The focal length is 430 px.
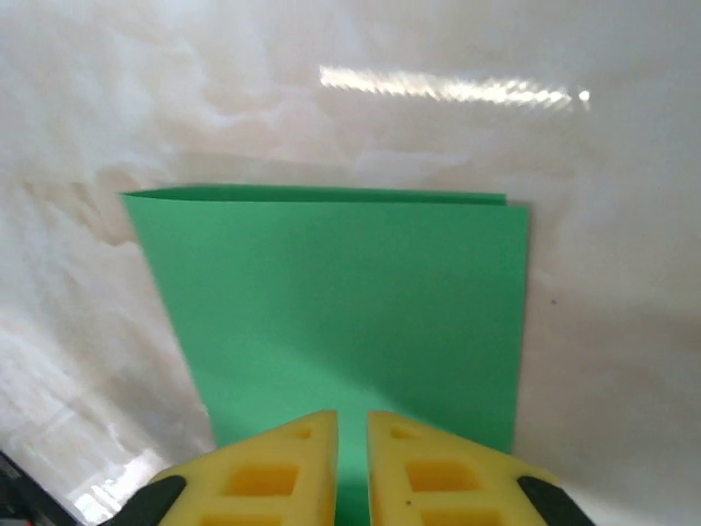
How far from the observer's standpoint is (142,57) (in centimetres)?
9.8

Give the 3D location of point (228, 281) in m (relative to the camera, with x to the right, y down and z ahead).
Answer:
(-0.031, 0.003, 0.108)

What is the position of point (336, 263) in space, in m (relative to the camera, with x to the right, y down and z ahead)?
(-0.003, -0.001, 0.089)

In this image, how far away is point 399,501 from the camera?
5.7 centimetres

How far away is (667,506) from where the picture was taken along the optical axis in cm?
7.4

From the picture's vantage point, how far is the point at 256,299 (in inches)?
4.17

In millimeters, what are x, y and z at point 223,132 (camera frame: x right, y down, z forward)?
(-28, -30, 94)

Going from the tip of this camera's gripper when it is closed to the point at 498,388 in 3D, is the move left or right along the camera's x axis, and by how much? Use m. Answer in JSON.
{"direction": "right", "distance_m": 0.027}

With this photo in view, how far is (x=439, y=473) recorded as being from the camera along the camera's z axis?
0.071m

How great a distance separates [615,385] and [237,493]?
64 millimetres

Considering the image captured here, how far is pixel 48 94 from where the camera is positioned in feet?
0.406

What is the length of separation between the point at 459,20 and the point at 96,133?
0.103m

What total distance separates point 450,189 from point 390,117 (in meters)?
0.016

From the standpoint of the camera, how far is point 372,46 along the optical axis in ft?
0.230

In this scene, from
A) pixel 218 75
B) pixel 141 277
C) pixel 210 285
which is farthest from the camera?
pixel 141 277

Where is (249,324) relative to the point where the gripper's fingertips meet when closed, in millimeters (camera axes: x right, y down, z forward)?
(-27, -20, 19)

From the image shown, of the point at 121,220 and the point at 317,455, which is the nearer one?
the point at 317,455

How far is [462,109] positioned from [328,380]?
0.069 metres

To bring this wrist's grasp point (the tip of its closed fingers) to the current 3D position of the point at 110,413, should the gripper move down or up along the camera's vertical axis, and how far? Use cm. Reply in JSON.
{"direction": "down", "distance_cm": 3.3}

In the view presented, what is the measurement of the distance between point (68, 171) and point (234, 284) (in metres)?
0.074

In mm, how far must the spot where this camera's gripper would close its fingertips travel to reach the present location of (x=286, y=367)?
26

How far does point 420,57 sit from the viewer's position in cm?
6.7

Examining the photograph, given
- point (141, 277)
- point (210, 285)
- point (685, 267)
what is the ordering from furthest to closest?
point (141, 277)
point (210, 285)
point (685, 267)

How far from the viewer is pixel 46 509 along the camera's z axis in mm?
352

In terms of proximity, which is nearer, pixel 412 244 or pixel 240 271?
pixel 412 244

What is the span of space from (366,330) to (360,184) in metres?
0.031

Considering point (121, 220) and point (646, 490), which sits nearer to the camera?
point (646, 490)
